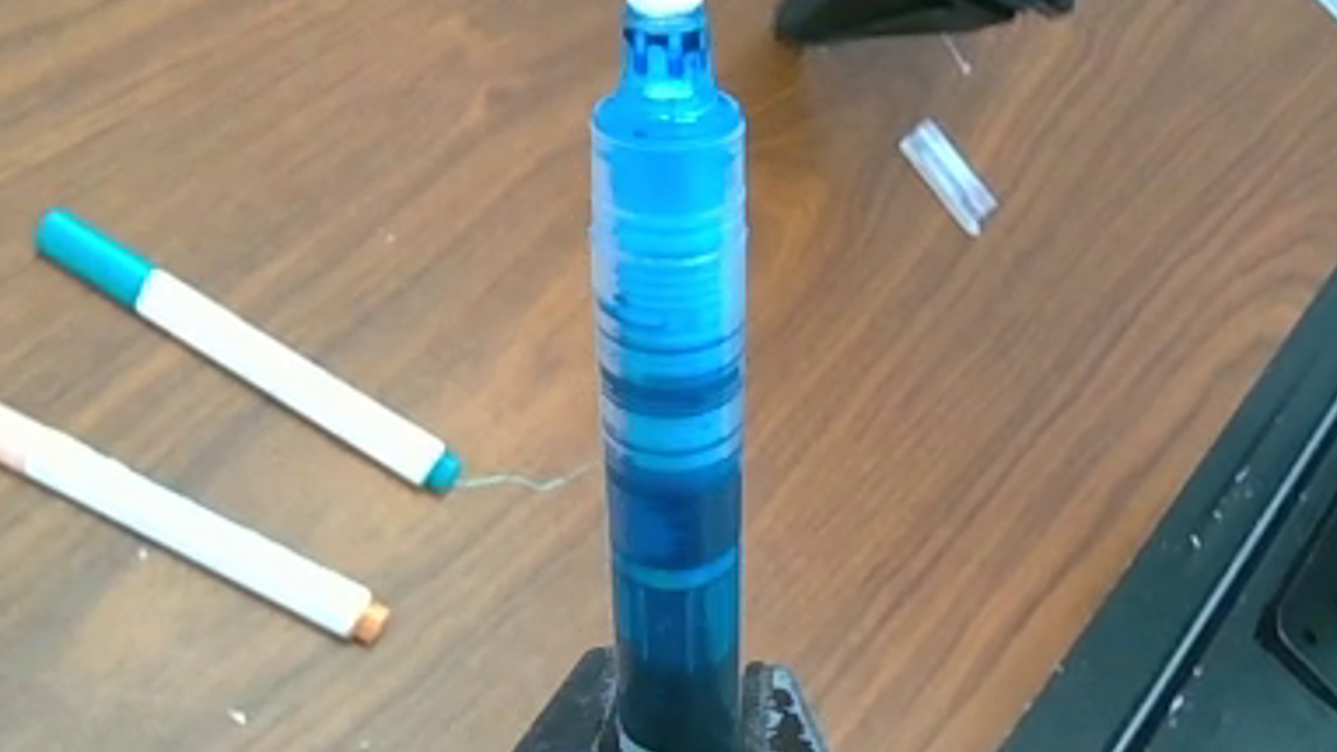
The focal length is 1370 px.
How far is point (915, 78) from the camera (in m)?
0.516
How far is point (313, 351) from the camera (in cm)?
37.0
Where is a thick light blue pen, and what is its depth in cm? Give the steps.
Location: (71, 243)
Edges: (39, 225), (457, 480)
Size in pixels = sqrt((457 - 39)**2 + (480 - 225)**2) = 490 px
Physical size ~ 12.4 cm
Distance from the camera = focal length * physical size / size in pixels = 1370 * 12.4 / 490 = 34.7 cm
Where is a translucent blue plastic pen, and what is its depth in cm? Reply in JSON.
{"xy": [663, 134], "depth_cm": 8.1}
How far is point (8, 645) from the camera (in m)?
0.311
